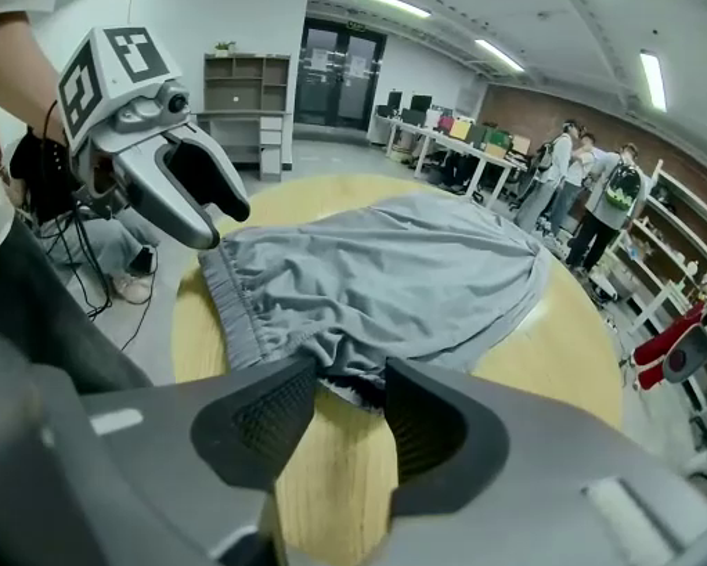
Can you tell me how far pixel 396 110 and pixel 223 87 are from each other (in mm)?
3373

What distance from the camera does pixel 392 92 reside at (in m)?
3.300

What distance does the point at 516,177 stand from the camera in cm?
337.1

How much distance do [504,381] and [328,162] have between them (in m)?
3.333

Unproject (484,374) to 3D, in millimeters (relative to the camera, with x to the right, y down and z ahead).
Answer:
(113, 82, 161)

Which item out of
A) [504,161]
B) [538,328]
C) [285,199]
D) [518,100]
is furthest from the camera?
[518,100]

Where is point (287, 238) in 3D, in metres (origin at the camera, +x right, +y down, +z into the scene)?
(-0.072, -0.047, 0.218)

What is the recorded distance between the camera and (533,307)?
220mm

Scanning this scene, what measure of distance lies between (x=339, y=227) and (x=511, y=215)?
3832 mm

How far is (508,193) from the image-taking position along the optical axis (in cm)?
367.1

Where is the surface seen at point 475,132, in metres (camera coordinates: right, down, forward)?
(1.420, -1.693, 1.840)

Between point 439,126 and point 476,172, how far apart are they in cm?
104.7

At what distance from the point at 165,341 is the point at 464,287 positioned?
112.2 centimetres

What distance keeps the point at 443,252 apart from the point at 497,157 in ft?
8.747

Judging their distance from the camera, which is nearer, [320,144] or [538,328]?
[538,328]

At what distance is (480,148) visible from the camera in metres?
1.859

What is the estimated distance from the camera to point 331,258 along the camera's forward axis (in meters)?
0.216

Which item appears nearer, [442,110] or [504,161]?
[504,161]

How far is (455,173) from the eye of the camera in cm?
257.5

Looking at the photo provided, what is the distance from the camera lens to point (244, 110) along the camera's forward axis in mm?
1635

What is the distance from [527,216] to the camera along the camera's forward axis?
225.4cm

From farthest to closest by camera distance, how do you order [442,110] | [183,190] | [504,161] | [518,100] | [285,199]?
[518,100]
[442,110]
[504,161]
[285,199]
[183,190]

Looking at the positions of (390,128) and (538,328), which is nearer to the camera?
(538,328)
